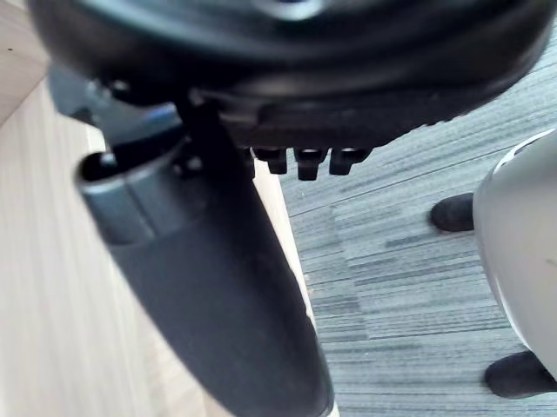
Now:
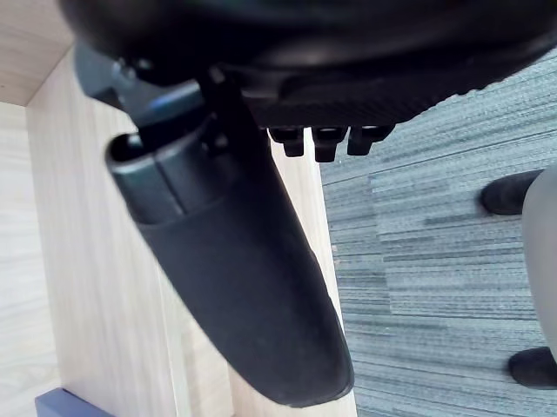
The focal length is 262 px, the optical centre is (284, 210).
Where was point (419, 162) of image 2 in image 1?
[372, 191]
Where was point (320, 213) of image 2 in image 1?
[290, 241]
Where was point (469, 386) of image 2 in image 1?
[452, 403]
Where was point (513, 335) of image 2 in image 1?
[482, 346]
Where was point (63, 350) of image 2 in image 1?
out of view
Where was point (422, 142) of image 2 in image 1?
[374, 172]
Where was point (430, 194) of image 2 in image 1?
[387, 218]
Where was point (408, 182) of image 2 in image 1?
[366, 209]
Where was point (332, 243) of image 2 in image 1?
[304, 272]
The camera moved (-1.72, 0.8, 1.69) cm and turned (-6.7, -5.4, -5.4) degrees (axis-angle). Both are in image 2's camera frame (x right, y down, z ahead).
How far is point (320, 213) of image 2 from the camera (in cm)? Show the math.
Same point in image 1: (290, 241)
Lens distortion: small
Corrected for the turn = (290, 241) rotated by (6.7, 5.4, 5.4) degrees = (313, 212)
Disparity in x = 313 − 320 = -7 px, too small to triangulate
Estimated depth ≈ 64.9 cm
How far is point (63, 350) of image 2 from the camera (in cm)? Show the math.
Same point in image 1: out of view, so can't triangulate
Estimated depth ≈ 42.8 cm
